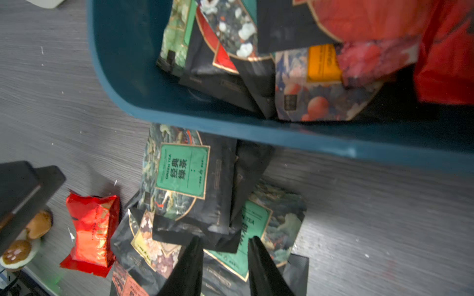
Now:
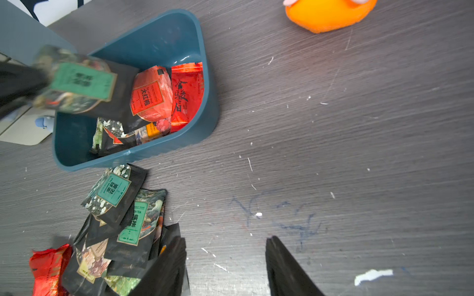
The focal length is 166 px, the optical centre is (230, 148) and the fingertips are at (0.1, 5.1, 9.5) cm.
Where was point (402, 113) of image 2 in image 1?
out of view
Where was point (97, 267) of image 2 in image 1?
[165, 266]
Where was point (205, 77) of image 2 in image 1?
out of view
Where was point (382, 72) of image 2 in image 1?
out of view
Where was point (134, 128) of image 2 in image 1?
[283, 43]
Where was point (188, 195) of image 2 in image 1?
[349, 228]
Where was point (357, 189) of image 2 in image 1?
out of view
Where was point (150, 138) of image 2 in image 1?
[311, 84]
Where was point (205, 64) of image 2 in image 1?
out of view
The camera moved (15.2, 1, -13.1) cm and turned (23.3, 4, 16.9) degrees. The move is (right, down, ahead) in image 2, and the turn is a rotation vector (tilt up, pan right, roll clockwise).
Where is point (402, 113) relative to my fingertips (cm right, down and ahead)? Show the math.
Same point in image 1: out of view, so can't triangulate
Depth by eye ~ 16.9 cm
Right of the camera ~ 17.6 cm
Down from the camera ~ -3.4 cm
Offset = (right, down, depth) - fingertips = (17.6, -3.4, 16.9) - (0.1, 5.1, 9.5) = (17.5, -8.5, 7.4) cm
Would closing now pinch that exact spot? no
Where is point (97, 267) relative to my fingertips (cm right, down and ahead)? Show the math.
Same point in image 1: (165, 266)
Lens distortion: small
Without the rotation = (165, 266) rotated by (-23.3, -4, -16.9) degrees = (182, 461)
Parallax in y = 461 - 267 = 194 px
Pixels from centre = 461 - 148 = 313 px
Depth = (focal length * move down - pixels from centre * move ahead) / parallax = (166 * 1 - 313 * (-13.1)) / 194 = (166 - (-4100.3)) / 194 = 4266.3 / 194 = 22.0 cm
Right of the camera ~ -17.6 cm
Down from the camera ~ 14.7 cm
Offset = (right, down, depth) - fingertips = (-17.6, 14.7, 22.0) - (0.1, 5.1, 9.5) = (-17.7, 9.6, 12.5) cm
Would closing now pinch that exact spot? no
